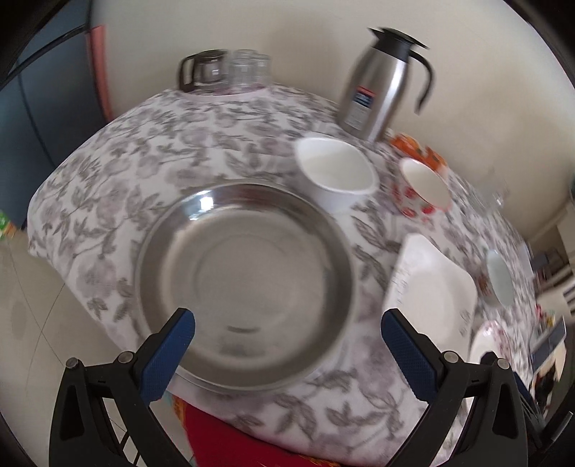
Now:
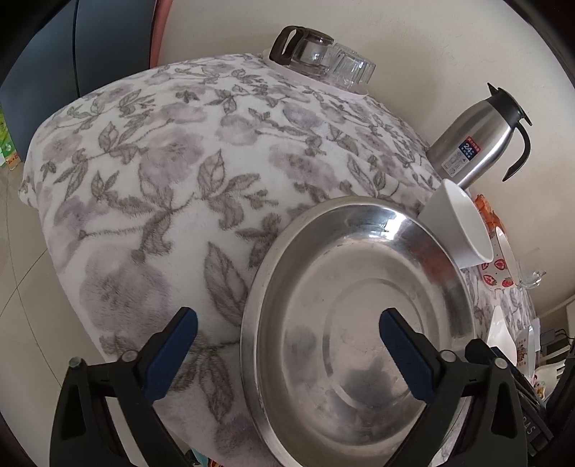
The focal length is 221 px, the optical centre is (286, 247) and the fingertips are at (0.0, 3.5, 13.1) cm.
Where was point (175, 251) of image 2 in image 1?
[117, 249]
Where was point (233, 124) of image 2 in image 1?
[145, 163]
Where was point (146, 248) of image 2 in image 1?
[104, 251]
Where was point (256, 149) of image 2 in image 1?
[158, 175]
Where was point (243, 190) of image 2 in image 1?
[149, 205]
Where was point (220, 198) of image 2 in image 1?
[137, 214]
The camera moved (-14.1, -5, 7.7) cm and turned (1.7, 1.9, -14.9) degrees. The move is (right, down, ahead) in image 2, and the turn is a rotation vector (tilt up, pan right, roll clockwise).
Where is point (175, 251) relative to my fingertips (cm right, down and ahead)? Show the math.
Match in image 1: (117, 249)
Lens distortion: too large to triangulate
Depth ~ 13.6 cm
Right of the camera ~ -7.5 cm
Down from the camera ~ 0.3 cm
Offset = (right, down, depth) - fingertips = (-7.5, 0.3, 13.6) - (0.0, 3.5, 13.1) = (-7.5, -3.2, 0.5) cm
Between the fingers? no
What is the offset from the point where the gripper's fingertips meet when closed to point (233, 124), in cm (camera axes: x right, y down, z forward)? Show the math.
Match in image 1: (145, 163)
Lens distortion: too large to triangulate
Depth ~ 21.3 cm
Right of the camera ~ -5.9 cm
Down from the camera ~ -13.7 cm
Offset = (right, down, depth) - fingertips = (-5.9, -13.7, 21.3) - (0.0, 3.5, 13.1) = (-5.9, -17.2, 8.2) cm
Between the fingers? no
